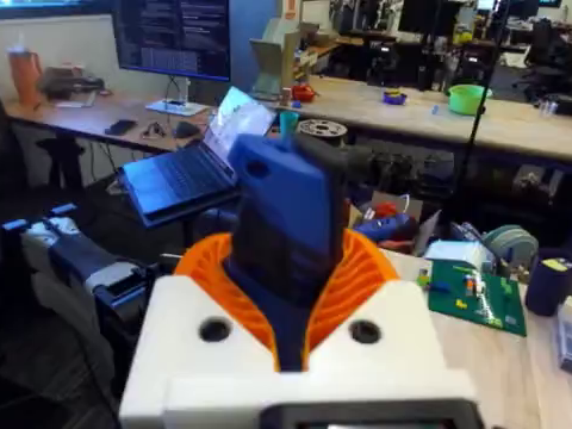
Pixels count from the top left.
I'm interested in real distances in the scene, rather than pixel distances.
Pixel [128, 79] lies at a distance from pixel [254, 122] of about 2.08 meters.
Pixel [178, 207] lies at a distance from pixel [94, 161] of about 2.20 meters.
Pixel [31, 267] lies at a distance from pixel [6, 207] of about 1.52 meters.
Along the camera's viewing axis, pixel [178, 207] is 1.06 meters out.
The nearer to the camera, of pixel [94, 161] and pixel [6, 207], is pixel [6, 207].
Between pixel [31, 267] and pixel [128, 79], the one lying at greater depth is pixel [128, 79].
Seen from the camera, pixel [31, 213] lies at a depth of 1.79 meters.
